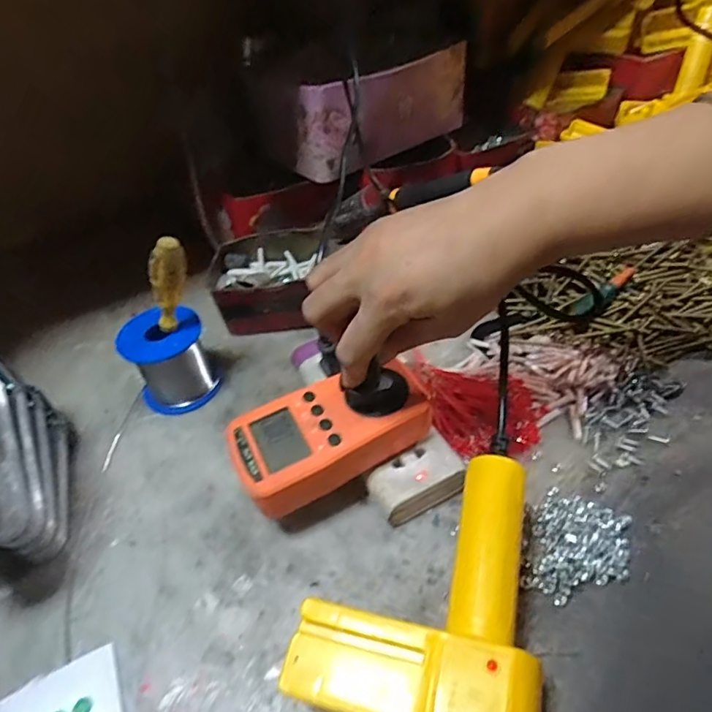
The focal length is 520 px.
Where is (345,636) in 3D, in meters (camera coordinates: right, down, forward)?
(-0.005, 0.133, 0.245)

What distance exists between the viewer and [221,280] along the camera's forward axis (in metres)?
0.504

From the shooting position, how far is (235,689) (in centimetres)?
28.0

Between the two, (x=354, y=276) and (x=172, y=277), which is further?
(x=172, y=277)

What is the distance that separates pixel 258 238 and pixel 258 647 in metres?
0.361

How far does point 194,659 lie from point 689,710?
0.256 meters

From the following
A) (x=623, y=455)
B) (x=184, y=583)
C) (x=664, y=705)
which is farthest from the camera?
(x=623, y=455)

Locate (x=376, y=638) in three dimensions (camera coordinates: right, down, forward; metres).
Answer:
(0.010, 0.132, 0.243)

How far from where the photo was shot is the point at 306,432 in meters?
0.328

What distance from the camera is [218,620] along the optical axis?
12.05 inches

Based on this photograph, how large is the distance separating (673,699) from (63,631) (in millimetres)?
335

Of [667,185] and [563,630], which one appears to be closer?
[667,185]

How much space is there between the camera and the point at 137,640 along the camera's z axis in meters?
0.302

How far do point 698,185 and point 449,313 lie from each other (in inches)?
4.73

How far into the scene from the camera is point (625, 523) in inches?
12.66

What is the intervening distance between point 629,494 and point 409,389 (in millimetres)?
160

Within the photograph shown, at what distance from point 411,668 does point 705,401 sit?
0.993 feet

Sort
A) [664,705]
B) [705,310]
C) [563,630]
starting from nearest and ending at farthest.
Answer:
[664,705]
[563,630]
[705,310]

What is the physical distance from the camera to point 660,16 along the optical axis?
2.074ft

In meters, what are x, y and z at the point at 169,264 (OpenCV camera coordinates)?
(-0.130, -0.064, 0.363)

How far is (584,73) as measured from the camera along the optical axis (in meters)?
0.656

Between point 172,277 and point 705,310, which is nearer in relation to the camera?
point 172,277

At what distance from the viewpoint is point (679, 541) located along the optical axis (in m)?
0.316
